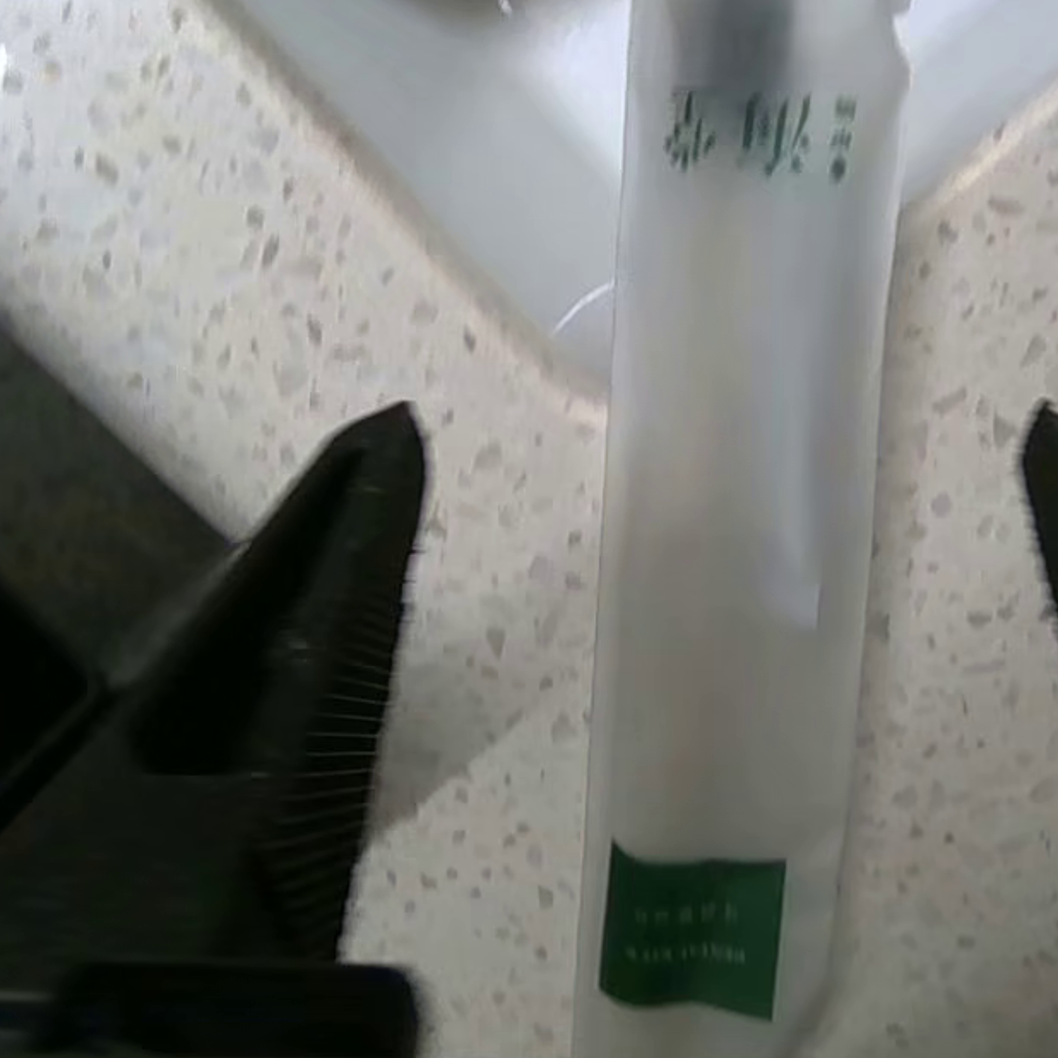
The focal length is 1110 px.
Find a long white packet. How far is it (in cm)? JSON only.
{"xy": [767, 71], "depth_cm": 13.0}
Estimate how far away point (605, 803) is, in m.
0.171
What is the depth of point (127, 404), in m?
0.168
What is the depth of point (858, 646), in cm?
15.6
